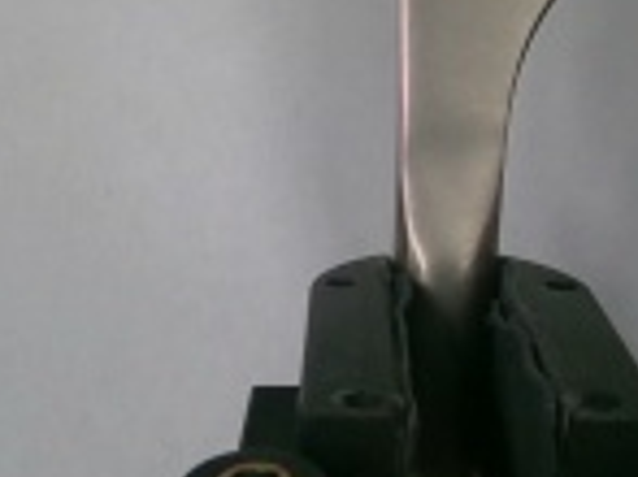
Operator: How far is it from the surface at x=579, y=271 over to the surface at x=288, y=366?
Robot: 43mm.
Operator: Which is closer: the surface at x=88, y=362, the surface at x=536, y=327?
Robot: The surface at x=536, y=327.
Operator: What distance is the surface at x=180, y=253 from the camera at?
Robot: 139mm.
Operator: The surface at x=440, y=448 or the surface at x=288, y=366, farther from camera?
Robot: The surface at x=288, y=366.
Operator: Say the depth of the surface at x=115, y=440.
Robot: 135mm.
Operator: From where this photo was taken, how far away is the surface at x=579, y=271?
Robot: 132mm.
